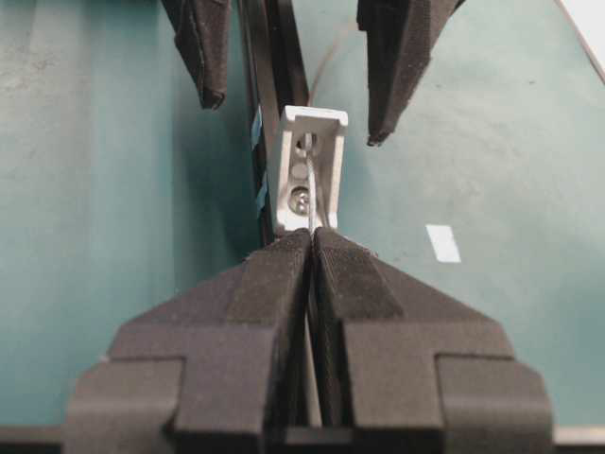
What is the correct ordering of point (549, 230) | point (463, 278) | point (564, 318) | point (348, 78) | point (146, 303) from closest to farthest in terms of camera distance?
1. point (564, 318)
2. point (463, 278)
3. point (146, 303)
4. point (549, 230)
5. point (348, 78)

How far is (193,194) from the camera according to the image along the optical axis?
0.745ft

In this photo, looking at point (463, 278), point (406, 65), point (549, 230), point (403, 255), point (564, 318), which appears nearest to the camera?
point (564, 318)

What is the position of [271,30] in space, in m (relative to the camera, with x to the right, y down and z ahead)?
(-0.009, -0.079, 0.246)

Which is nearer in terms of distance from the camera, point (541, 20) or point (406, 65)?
point (406, 65)

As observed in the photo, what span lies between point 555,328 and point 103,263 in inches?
5.94

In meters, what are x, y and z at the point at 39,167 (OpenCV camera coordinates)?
(-0.092, -0.020, 0.219)

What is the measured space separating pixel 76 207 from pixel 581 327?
172 mm

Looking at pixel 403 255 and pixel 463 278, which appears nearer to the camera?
pixel 463 278

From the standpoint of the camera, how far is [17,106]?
233 mm

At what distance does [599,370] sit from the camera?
3.44 inches

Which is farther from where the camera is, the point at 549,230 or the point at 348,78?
the point at 348,78

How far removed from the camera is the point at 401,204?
0.248 m

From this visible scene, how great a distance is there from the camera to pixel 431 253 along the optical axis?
0.149m

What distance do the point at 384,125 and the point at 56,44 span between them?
15.5cm

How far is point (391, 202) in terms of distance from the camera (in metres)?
0.248

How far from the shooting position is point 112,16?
27.7 cm

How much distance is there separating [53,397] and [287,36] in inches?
6.34

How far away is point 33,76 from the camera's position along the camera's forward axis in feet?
0.802

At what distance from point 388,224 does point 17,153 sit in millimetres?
143

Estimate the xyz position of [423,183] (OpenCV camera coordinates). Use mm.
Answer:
(56, -17, 258)

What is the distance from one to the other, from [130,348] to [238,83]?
0.219 m

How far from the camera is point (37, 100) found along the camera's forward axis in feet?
0.778
